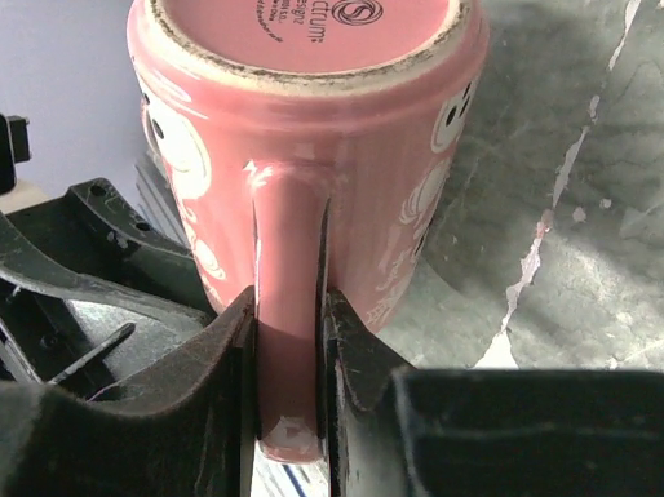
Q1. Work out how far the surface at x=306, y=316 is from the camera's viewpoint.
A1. Looks like 11.7 cm.

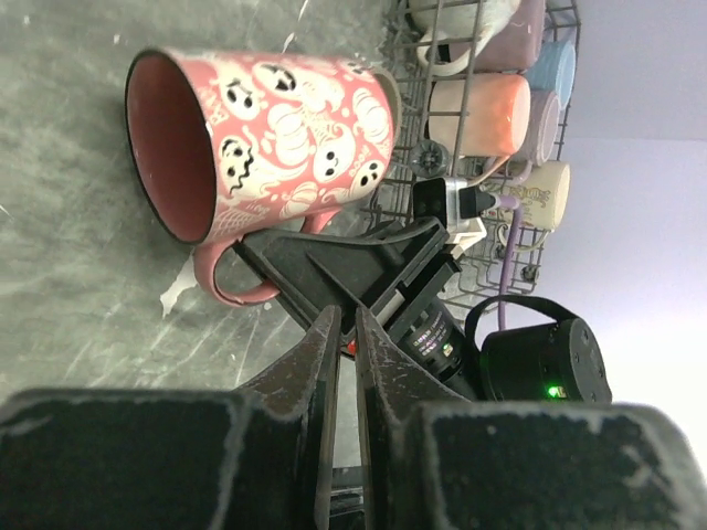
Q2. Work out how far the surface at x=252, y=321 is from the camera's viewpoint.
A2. Looks like 33.0 cm.

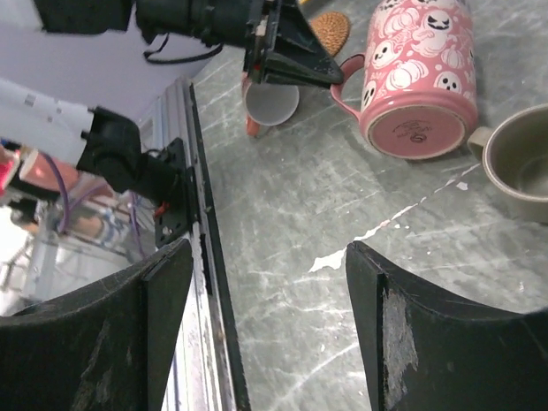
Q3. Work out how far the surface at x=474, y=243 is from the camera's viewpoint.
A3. Looks like 25.1 cm.

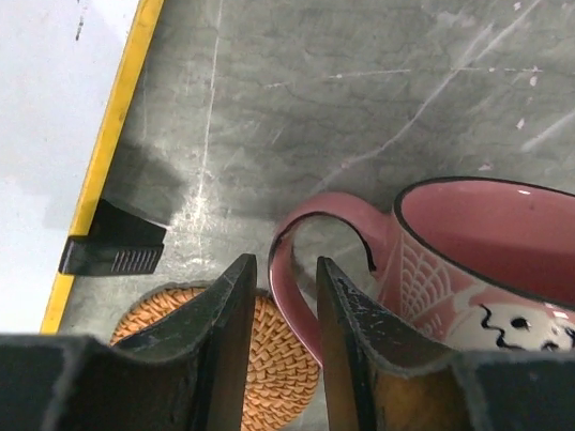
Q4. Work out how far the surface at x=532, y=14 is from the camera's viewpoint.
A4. Looks like 14.1 cm.

